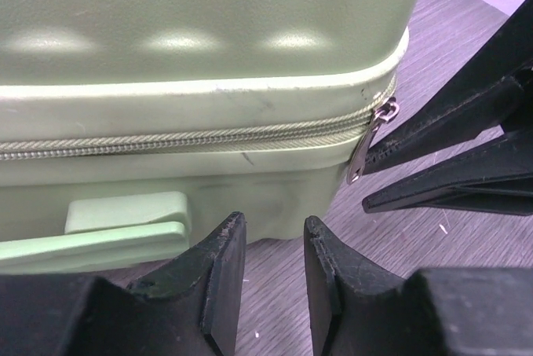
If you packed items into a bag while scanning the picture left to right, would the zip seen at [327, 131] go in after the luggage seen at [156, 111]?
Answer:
yes
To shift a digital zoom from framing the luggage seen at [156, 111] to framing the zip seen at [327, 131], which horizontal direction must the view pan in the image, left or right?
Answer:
right
